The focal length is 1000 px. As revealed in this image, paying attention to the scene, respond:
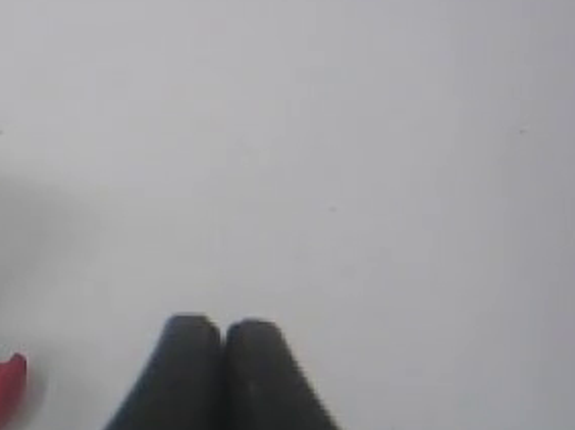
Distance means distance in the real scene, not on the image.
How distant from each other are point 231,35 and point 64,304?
7.17 inches

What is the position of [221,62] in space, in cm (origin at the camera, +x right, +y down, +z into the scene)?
(-3.0, -7.0, 45.3)

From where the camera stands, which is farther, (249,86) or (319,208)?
(249,86)

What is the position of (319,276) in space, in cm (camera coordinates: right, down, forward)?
(1.1, 2.1, 35.6)

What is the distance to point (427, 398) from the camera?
1.046 ft

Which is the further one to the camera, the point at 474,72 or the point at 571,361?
the point at 474,72

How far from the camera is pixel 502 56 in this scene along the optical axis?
1.538 ft

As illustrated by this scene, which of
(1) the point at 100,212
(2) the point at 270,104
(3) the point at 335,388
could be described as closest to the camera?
(3) the point at 335,388

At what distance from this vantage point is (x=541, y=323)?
1.132 ft

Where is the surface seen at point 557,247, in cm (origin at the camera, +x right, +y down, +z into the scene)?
(9.7, 1.1, 37.2)

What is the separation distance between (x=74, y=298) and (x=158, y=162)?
78 mm

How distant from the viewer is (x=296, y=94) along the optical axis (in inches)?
17.19

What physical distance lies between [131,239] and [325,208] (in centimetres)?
7.4

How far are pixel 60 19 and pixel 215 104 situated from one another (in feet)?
0.338

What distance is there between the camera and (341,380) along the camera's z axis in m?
0.322

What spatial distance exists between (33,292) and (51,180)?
5.9cm

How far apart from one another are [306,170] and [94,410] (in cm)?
13.6

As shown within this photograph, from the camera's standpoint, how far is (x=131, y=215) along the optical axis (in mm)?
373

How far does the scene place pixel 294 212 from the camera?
0.379 metres

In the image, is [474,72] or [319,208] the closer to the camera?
[319,208]

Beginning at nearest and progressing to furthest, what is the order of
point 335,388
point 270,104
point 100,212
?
point 335,388 → point 100,212 → point 270,104

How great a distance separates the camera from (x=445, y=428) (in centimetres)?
31.1

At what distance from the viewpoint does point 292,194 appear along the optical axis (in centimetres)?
38.7
